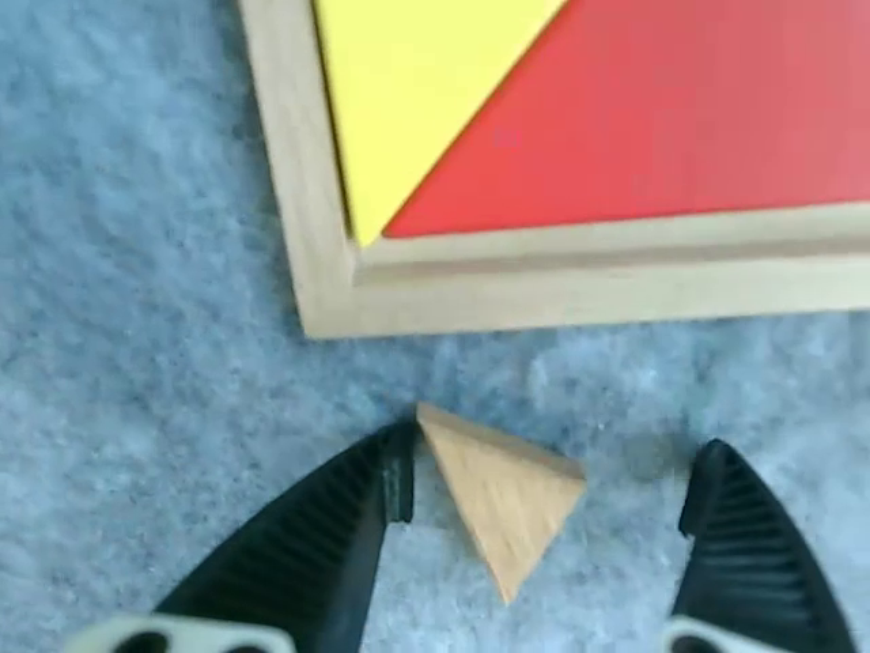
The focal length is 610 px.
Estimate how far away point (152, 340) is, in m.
0.110
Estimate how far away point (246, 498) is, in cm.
12.4
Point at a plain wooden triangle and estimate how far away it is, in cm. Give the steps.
Position in the image: (514, 490)
Edges: (457, 507), (559, 456)
Apparent size = √((559 − 457)² + (507 − 456)²) = 114 px
True size ≈ 2.1 cm
Distance from the camera = focal length × true size / apparent size = 610 × 2.1 / 114 = 11.2 cm
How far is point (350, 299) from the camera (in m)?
0.097
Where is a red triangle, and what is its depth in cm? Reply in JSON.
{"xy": [645, 108], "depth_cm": 8.4}
